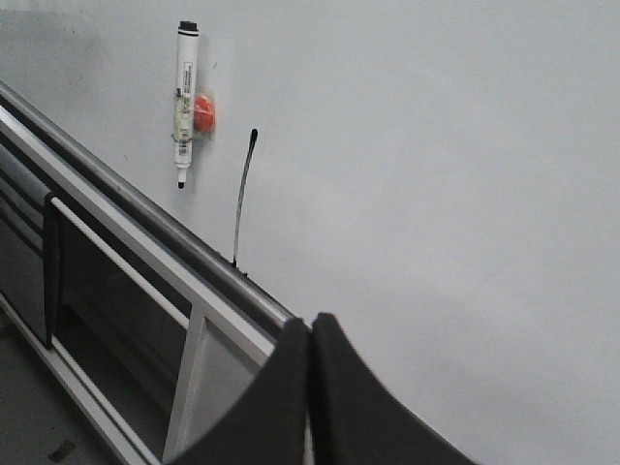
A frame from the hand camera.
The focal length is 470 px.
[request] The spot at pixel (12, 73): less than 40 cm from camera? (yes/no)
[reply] No.
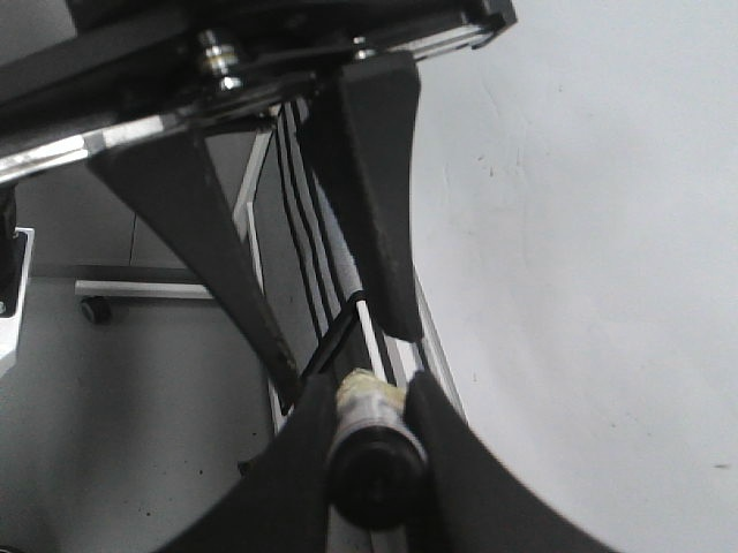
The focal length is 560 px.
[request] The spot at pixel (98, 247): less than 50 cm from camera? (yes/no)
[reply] No.
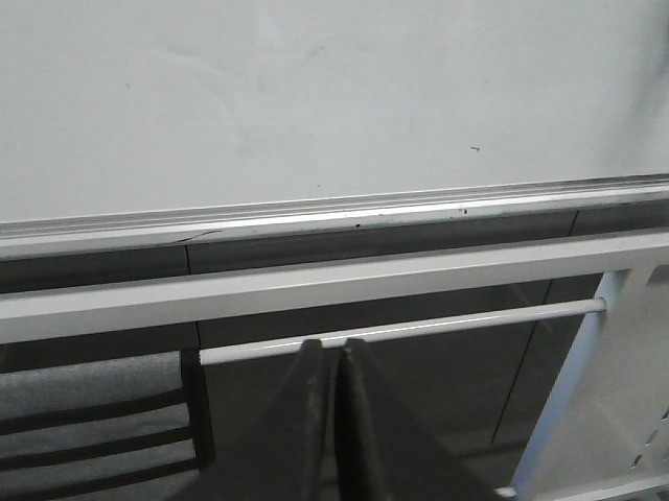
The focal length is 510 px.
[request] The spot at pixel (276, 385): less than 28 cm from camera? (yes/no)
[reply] No.
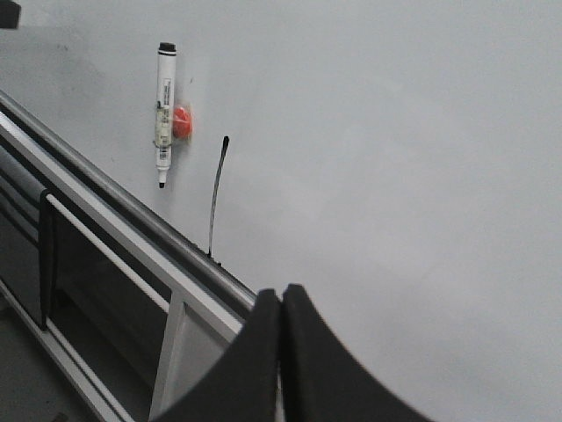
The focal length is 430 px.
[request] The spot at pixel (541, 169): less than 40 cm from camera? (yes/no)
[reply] Yes.
